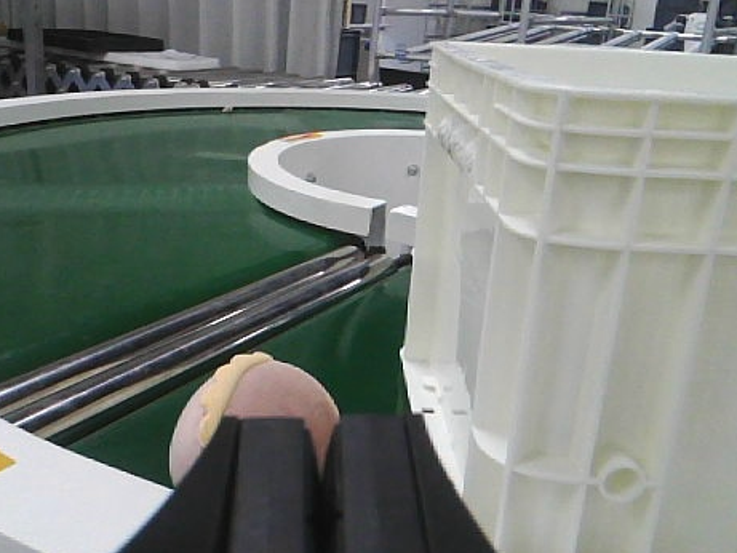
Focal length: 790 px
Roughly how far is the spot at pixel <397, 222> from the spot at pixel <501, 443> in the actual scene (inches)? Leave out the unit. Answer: 23.0
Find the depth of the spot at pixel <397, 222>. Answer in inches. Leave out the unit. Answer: 34.4
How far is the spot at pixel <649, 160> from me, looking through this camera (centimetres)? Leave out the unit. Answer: 25.3
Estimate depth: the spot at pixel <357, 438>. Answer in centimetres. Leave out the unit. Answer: 10.5
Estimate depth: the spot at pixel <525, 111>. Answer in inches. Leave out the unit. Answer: 10.6
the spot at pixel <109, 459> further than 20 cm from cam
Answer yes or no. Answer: Yes.
